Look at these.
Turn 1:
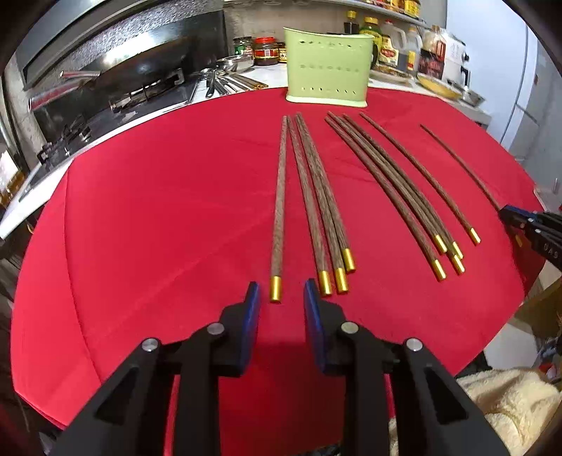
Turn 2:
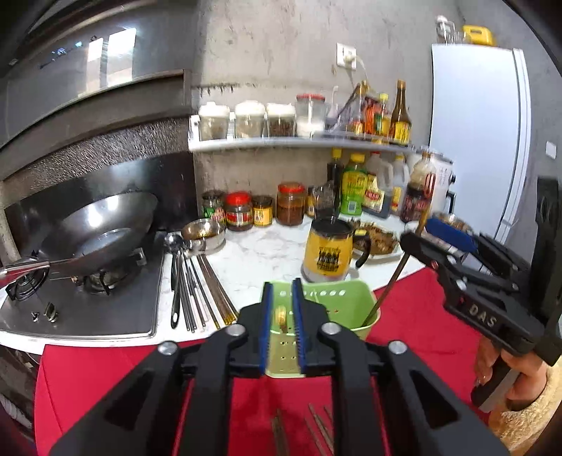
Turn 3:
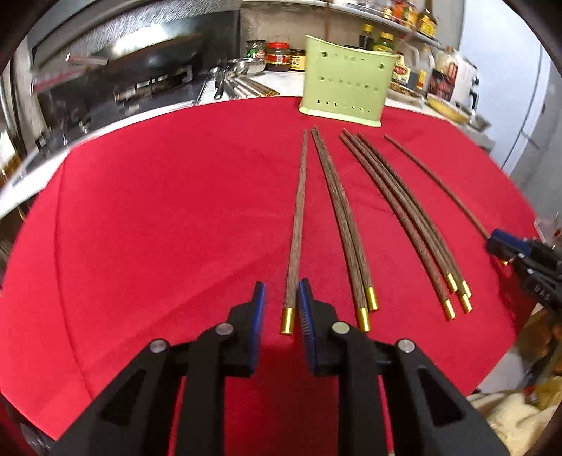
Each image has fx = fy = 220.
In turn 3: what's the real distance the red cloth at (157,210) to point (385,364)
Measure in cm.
19.6 cm
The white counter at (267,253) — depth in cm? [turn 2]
58.0 cm
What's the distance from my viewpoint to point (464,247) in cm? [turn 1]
13.9 cm
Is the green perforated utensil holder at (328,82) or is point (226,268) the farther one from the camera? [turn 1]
the green perforated utensil holder at (328,82)
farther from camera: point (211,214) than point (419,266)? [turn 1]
yes
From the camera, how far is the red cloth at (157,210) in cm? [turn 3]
17.0 cm
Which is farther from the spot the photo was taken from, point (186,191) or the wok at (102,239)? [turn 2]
point (186,191)
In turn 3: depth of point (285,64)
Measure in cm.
56.8 cm
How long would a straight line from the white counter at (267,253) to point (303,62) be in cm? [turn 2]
61.8 cm
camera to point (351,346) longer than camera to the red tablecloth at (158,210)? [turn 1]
no
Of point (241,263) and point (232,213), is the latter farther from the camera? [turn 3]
yes
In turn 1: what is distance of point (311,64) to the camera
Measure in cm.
25.1 cm
